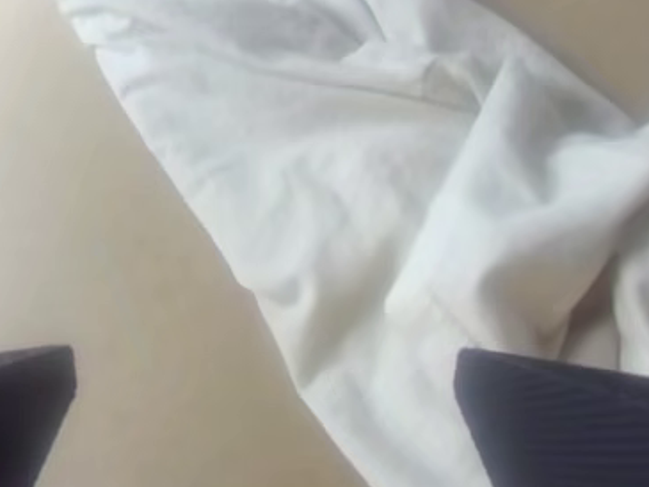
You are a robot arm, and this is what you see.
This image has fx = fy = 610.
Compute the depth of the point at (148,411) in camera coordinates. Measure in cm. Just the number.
23.4

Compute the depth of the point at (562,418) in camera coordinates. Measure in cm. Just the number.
7.5

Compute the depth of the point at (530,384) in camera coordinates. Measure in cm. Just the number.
8.3

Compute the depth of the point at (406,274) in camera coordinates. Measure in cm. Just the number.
22.5

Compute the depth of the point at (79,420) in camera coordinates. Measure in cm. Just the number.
23.5

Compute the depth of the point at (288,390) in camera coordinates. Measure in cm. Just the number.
23.2

